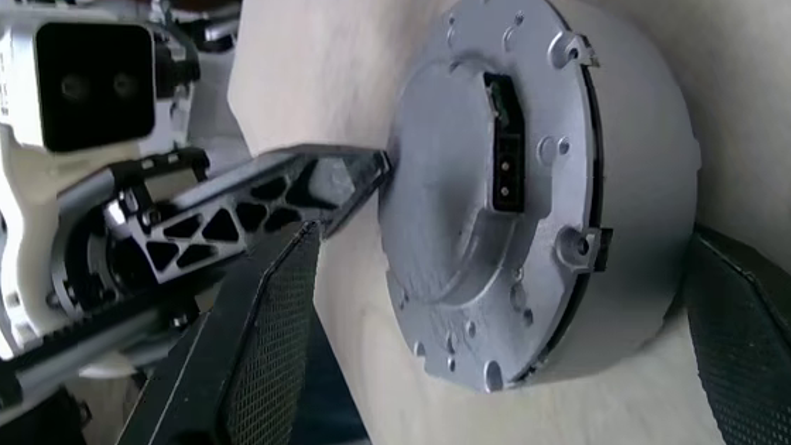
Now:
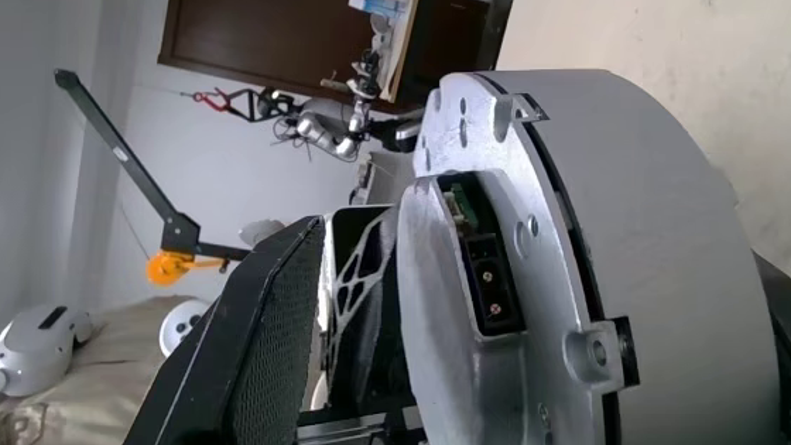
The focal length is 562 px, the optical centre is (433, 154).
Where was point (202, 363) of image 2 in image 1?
on the gripper
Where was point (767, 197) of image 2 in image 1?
[407, 23]
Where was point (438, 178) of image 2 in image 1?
on the gripper
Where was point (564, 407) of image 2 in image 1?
on the gripper
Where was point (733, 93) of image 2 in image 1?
out of view
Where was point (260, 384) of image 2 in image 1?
on the gripper
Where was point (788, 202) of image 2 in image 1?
[418, 25]
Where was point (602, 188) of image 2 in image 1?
moved
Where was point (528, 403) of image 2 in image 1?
on the gripper
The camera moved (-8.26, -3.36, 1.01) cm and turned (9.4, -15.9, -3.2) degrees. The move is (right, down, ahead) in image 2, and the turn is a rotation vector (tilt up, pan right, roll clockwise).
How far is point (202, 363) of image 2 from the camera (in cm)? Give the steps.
Match in image 1: it moves with the camera, so can't triangulate
Estimated depth: about 6.6 cm
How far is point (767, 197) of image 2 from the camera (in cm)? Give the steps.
Match in image 1: (407, 23)
Lens distortion: small
Corrected for the turn = (407, 23) rotated by (-9.4, 15.9, 3.2) degrees = (569, 119)
Shift in x = 569 - 767 = -198 px
Pixels from centre = 569 - 433 = 136 px
Depth = (focal length * move right - pixels from centre * move ahead) / shift = (562 * (-8.26) - 136 * 1.01) / (-198) = (-4642.12 - 137.36) / (-198) = -4779.48 / (-198) = 24.1 cm
